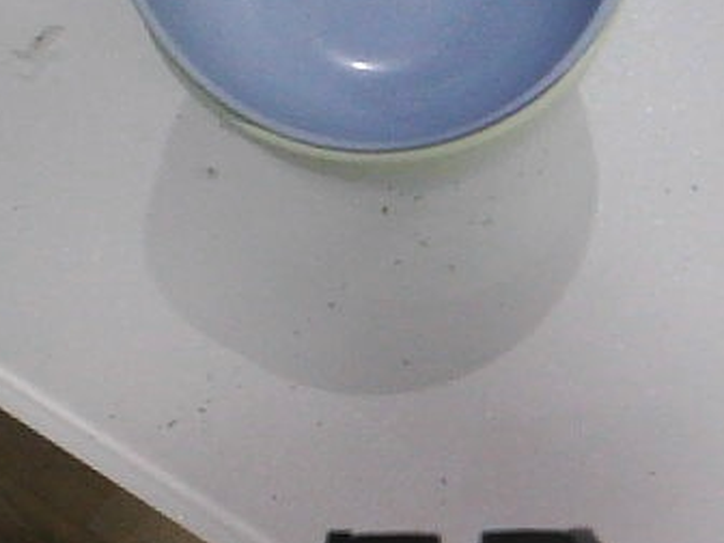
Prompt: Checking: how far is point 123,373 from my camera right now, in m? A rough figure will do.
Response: 0.32 m

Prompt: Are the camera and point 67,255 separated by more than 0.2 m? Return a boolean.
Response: true

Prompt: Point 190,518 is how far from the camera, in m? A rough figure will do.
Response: 0.30 m

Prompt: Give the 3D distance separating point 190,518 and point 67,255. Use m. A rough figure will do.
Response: 0.09 m

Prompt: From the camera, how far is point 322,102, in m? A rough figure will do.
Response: 0.31 m

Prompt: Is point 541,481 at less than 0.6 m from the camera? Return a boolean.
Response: true

